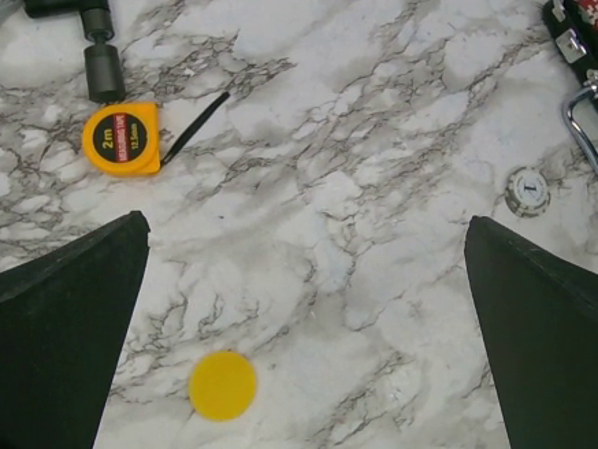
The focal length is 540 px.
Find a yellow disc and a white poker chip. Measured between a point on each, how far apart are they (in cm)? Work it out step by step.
Yellow disc: at (222, 388), depth ~ 40.3 cm
White poker chip: at (526, 193), depth ~ 48.3 cm
Difference across the image ~ 29.5 cm
Depth difference = 48.3 - 40.3 = 8.0 cm
Distance = sqrt(difference across the image**2 + depth difference**2) = sqrt(29.5**2 + 8.0**2) = 30.6 cm
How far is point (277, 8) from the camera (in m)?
0.48
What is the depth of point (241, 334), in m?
0.41
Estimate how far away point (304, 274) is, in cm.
43.5
